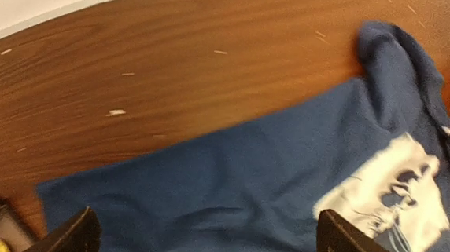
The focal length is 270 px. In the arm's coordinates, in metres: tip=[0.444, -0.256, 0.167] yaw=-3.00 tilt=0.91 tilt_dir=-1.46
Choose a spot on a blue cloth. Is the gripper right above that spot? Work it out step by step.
Blue cloth: at (223, 200)
Spot straight below the gripper: (201, 223)
Gap right in the picture ≈ 0.020 m
Gap up in the picture ≈ 0.021 m
Picture right, in the arm's axes = (cos(yaw), sin(yaw)) = (cos(-3.00), sin(-3.00)) = (-0.990, -0.141)
Picture up, in the arm's axes = (-sin(yaw), cos(yaw)) = (0.141, -0.990)
Move = gap right × picture right + gap up × picture up = 0.020 × (-0.990, -0.141) + 0.021 × (0.141, -0.990) = (-0.017, -0.024) m
Goal = tip + move = (0.444, -0.256) + (-0.017, -0.024) = (0.427, -0.280) m
Distance to move = √((-0.017)² + (-0.024)²) = 0.029 m
Lined up (within 0.02 m)? 0.029 ≥ 0.02, so no
